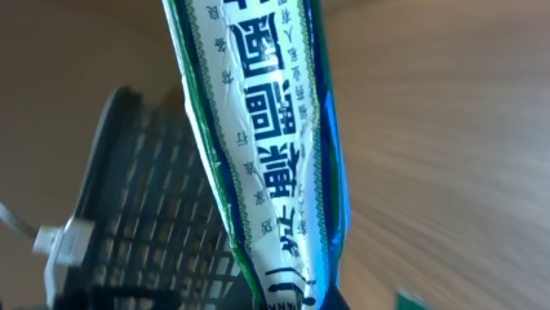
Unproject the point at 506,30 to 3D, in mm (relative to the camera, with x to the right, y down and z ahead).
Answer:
(166, -89, 289)

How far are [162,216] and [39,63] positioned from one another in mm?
462

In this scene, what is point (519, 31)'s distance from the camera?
0.28m

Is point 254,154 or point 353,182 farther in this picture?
point 353,182

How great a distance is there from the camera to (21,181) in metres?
0.83

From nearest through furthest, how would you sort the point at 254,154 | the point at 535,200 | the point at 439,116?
1. the point at 254,154
2. the point at 535,200
3. the point at 439,116

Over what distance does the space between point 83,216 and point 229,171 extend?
1.677 ft

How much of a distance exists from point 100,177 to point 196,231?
143 millimetres

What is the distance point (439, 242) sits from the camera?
30.7 centimetres

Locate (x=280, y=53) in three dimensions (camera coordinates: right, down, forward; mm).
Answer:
(1, -15, 63)

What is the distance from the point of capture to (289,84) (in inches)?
2.52

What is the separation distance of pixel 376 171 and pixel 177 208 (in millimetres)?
279

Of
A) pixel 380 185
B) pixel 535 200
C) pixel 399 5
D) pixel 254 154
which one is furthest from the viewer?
pixel 399 5

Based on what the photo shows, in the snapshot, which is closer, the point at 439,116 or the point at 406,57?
the point at 439,116

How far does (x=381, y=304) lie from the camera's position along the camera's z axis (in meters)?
0.35

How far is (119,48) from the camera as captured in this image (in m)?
0.84

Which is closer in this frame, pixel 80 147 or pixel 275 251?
pixel 275 251

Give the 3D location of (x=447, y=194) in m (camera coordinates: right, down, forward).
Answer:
(0.128, 0.029, 0.310)

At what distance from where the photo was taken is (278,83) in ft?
0.21

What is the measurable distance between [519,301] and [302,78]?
0.781 feet

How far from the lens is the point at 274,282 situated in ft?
0.23

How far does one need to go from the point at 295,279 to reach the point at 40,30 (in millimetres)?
880

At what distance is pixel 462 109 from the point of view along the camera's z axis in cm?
31.5
